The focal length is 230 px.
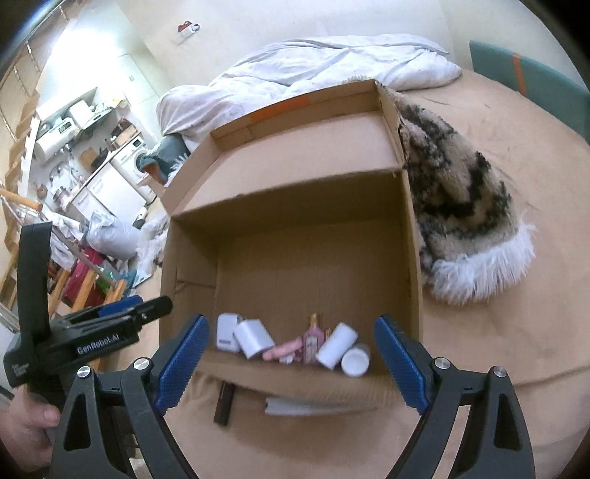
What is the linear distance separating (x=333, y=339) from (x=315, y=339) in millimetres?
29

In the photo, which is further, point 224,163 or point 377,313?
point 224,163

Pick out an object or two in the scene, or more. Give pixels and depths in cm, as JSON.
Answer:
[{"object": "open cardboard box", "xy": [295, 251], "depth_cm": 29.5}, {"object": "furry patterned blanket", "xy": [465, 221], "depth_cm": 22.6}, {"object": "white duvet", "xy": [313, 70], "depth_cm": 80.2}, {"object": "white charger plug", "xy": [253, 338], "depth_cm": 25.4}, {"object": "white earbud case", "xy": [227, 332], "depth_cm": 29.1}, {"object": "dark brown stick", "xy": [224, 404], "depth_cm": 24.0}]

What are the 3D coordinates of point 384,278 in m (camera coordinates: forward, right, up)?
(0.242, 0.103, -0.026)

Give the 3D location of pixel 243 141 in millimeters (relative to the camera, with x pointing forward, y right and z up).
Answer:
(344, -84, 194)

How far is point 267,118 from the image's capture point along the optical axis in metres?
0.308

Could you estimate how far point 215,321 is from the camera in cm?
32.5

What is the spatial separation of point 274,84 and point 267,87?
48 mm

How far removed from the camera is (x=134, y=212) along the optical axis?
2219 mm

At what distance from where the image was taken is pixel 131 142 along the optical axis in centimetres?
213.4

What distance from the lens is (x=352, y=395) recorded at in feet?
0.495

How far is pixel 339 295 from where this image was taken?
260 millimetres

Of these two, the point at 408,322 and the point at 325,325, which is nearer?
the point at 408,322

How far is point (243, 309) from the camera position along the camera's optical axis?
1.017 feet

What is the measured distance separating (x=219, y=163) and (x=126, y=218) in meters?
2.581

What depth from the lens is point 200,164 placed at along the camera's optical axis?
326 mm

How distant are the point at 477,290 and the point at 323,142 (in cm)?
23.2
